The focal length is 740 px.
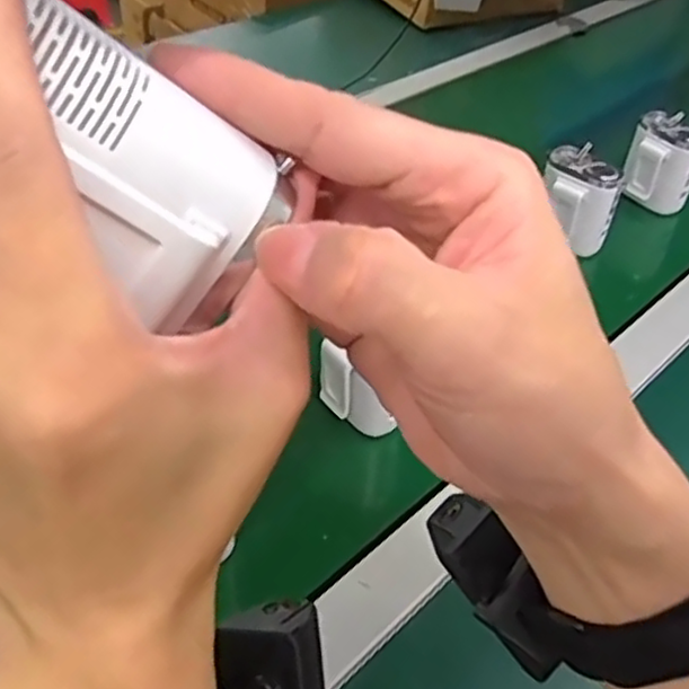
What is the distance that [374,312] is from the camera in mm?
151

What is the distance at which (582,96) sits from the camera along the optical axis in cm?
123.3

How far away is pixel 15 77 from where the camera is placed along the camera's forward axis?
119 mm

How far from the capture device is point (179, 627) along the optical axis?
173 mm

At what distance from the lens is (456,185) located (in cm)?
17.0

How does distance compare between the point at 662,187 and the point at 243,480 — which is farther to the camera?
the point at 662,187

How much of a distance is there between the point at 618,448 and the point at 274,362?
86 mm

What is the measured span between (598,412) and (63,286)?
0.402ft

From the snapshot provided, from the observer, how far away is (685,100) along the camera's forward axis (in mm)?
1248

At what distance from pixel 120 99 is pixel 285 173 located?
46 mm

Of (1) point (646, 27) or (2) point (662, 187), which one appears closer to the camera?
(2) point (662, 187)

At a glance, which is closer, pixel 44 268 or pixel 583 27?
pixel 44 268

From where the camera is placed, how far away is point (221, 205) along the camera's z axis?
16.3 cm

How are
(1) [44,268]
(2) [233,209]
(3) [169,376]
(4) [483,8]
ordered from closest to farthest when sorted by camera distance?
(1) [44,268]
(3) [169,376]
(2) [233,209]
(4) [483,8]

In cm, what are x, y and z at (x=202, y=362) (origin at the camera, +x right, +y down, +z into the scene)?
(-3.0, 0.3, 15.4)

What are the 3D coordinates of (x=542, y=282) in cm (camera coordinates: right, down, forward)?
(4.6, -1.5, 17.2)

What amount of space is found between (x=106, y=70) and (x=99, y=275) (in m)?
0.05

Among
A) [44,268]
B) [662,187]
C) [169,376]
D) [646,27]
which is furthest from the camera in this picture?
[646,27]

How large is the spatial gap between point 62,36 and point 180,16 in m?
1.29

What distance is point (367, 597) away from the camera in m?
0.42

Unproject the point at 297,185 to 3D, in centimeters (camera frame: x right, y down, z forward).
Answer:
(-1.2, -3.9, 18.0)

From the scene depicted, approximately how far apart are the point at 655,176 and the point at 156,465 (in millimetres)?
689

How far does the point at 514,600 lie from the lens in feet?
0.86
